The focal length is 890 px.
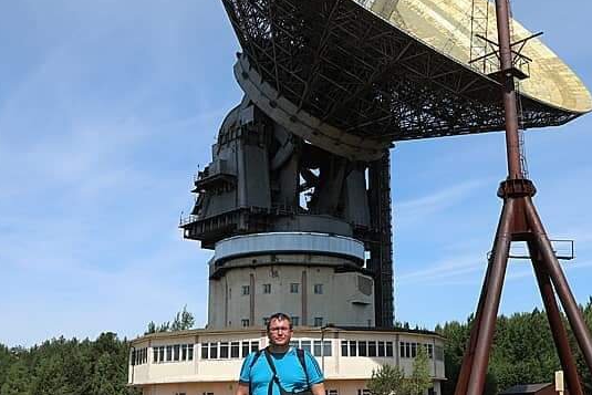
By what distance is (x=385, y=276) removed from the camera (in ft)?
210

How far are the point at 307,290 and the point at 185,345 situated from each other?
8.94 meters

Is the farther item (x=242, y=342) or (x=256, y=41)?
(x=242, y=342)

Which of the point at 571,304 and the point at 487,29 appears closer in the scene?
the point at 571,304

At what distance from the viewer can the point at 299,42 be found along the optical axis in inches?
1811

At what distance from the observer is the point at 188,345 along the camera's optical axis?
61327 millimetres

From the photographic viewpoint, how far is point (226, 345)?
60135 millimetres

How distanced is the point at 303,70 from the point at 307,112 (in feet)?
12.7

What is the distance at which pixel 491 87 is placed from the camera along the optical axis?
42946 millimetres

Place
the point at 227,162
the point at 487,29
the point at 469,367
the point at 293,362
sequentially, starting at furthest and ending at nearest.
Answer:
1. the point at 227,162
2. the point at 487,29
3. the point at 469,367
4. the point at 293,362

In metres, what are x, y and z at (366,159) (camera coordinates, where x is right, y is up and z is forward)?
(4.51, 2.40, 56.45)

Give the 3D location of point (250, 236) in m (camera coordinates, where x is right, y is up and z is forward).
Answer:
(-2.82, -2.45, 57.71)

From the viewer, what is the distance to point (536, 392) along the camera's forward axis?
64.8 meters

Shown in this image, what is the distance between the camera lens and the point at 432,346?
2520 inches

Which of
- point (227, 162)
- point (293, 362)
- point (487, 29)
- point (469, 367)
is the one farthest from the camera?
point (227, 162)

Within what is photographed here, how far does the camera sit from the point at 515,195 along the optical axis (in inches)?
1385

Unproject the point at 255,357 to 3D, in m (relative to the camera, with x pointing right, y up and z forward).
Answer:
(-0.36, -1.47, 8.32)

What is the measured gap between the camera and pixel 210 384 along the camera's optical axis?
200ft

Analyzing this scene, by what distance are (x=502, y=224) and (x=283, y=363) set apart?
27.7 m

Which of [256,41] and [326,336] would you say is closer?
[256,41]

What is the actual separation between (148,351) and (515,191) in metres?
35.7

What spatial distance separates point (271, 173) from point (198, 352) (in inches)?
507

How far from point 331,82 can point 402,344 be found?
69.8 feet
